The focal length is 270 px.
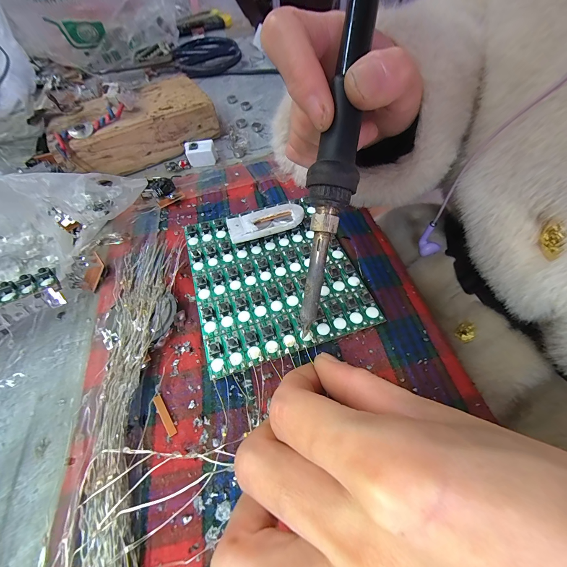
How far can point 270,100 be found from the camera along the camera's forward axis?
13.28 inches

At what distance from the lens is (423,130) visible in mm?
152

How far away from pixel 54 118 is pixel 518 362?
0.422 meters

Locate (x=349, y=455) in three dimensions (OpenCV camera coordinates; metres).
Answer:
(0.016, 0.041, 0.065)

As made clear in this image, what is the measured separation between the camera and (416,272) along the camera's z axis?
0.882ft

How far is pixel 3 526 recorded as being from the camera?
4.68 inches

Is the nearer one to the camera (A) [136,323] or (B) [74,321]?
(A) [136,323]

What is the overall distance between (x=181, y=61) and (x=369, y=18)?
0.389 metres

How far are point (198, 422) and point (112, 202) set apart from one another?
162 millimetres

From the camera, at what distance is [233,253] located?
17.7 cm

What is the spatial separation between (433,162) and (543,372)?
15.8cm

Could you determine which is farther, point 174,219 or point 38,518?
point 174,219

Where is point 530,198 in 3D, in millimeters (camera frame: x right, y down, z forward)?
(120, -41, 132)

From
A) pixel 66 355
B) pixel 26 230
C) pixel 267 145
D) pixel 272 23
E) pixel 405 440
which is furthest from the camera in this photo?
pixel 267 145

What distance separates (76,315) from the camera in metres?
0.177

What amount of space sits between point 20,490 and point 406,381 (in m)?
0.190

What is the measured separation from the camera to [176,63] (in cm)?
39.2

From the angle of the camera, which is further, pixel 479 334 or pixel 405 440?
pixel 479 334

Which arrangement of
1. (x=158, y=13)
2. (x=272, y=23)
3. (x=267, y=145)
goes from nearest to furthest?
(x=272, y=23)
(x=267, y=145)
(x=158, y=13)

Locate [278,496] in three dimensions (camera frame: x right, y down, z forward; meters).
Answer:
(-0.001, 0.059, 0.076)

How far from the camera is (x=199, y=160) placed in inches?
10.11

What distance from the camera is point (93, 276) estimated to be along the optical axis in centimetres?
17.9
